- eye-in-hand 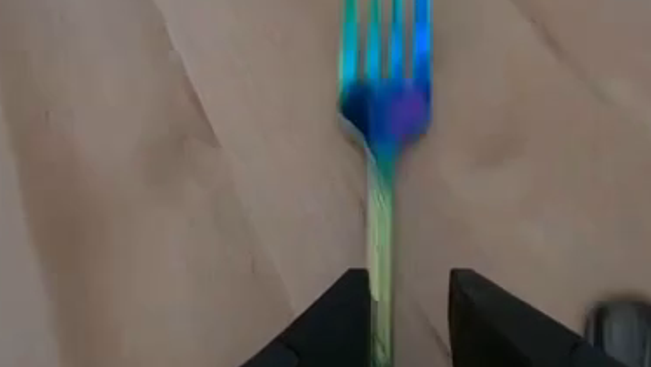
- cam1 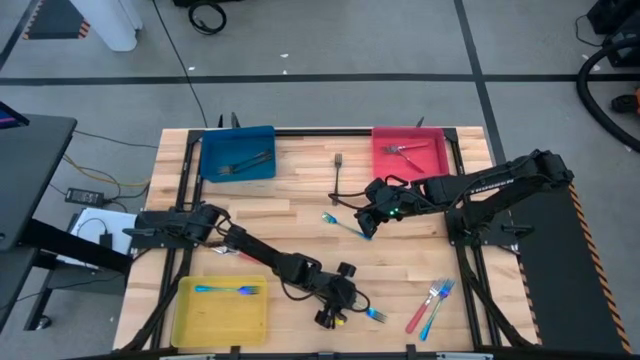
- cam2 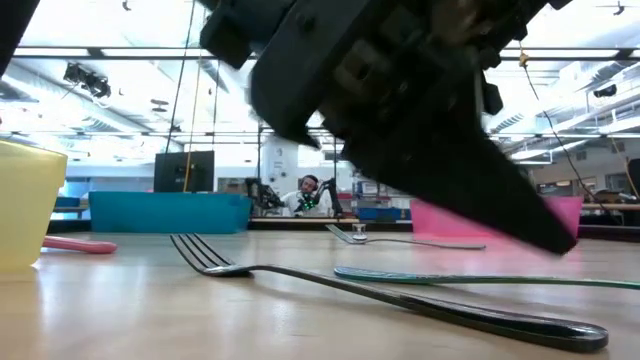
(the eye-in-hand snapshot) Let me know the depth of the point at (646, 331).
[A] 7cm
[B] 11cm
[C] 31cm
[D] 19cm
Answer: [B]
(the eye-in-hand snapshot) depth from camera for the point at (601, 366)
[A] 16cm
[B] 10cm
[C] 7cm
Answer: [C]
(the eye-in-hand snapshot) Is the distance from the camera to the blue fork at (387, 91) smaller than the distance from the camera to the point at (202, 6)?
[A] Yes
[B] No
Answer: [A]
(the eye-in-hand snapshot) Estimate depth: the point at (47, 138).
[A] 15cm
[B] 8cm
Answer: [A]
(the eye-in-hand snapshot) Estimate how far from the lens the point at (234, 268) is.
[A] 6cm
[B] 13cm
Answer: [B]
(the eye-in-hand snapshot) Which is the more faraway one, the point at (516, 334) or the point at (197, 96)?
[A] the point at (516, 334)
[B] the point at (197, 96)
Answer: [B]
